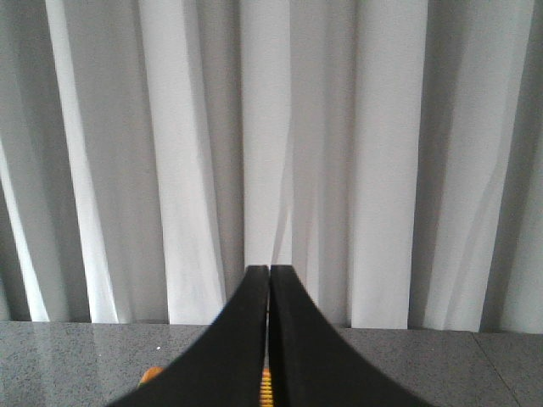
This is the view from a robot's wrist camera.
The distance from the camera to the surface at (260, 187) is 0.633 m.
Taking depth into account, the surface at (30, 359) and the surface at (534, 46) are 0.866 m apart.
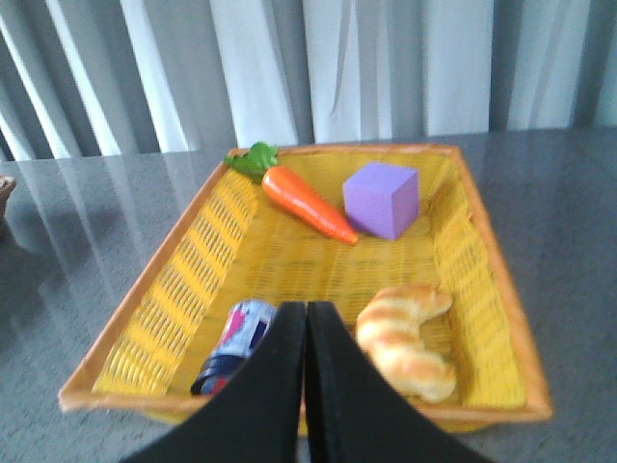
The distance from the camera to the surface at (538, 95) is 0.726 m.
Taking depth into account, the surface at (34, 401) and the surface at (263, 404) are 0.400 m apart.
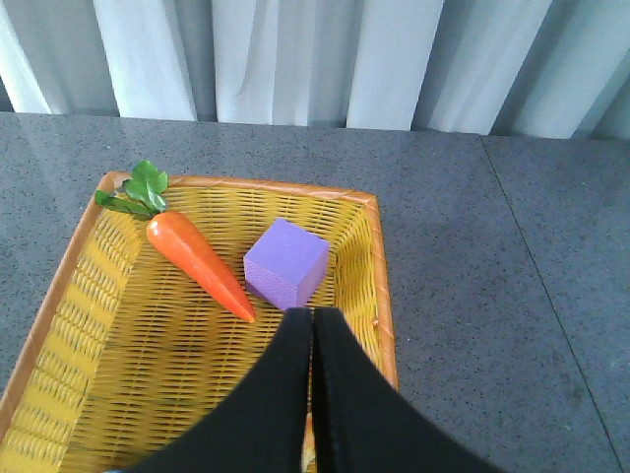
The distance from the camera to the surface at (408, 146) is 0.684 m.
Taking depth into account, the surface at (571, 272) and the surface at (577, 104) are 0.269 m apart.
